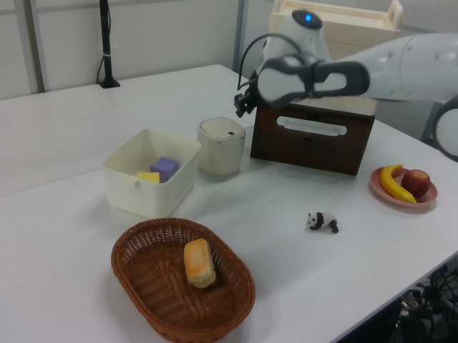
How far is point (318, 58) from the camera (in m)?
0.901
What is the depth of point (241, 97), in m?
1.090
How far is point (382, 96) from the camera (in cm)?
75.3
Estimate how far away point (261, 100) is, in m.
1.141
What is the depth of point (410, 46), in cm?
69.5
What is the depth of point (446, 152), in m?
0.625
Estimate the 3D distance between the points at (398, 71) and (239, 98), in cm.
45.7
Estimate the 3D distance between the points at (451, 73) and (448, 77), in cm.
0.7
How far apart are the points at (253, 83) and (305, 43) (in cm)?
19.3
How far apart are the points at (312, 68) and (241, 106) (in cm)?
33.1
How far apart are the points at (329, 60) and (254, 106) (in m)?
0.308
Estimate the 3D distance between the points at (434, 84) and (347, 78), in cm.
14.1
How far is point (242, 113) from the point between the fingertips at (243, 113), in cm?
3.2
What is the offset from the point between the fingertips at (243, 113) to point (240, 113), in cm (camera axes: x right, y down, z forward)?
-1.1, 0.5, -3.6
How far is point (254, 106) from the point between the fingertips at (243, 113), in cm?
3.9
